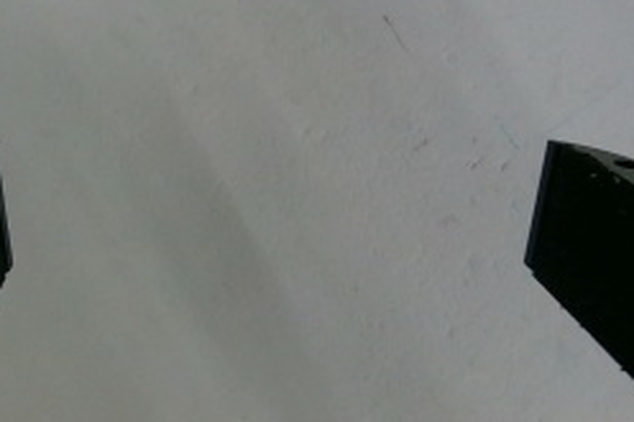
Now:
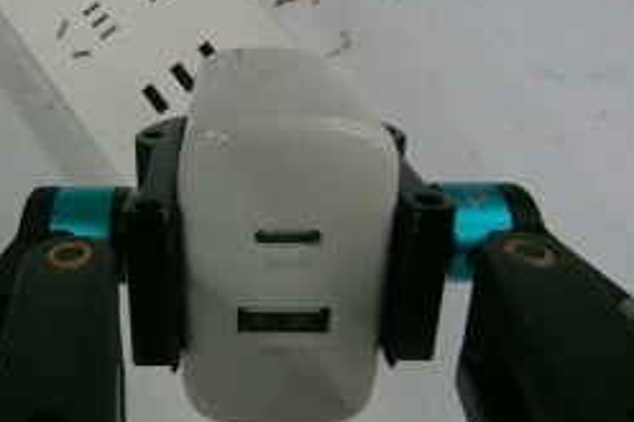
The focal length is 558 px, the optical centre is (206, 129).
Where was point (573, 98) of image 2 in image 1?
out of view
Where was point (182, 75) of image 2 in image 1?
out of view
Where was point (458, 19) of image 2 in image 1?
out of view
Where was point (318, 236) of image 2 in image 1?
moved
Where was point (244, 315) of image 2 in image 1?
moved
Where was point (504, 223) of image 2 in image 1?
on the gripper
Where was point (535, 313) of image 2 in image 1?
on the gripper
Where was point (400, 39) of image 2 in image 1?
out of view
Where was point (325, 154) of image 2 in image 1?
moved
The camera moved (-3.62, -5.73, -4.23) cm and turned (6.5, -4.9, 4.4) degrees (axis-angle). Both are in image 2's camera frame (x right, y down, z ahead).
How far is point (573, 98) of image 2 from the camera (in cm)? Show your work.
Match in image 1: out of view, so can't triangulate
Depth ≈ 23.5 cm
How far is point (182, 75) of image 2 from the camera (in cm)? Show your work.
Match in image 1: out of view, so can't triangulate
Depth ≈ 22.0 cm
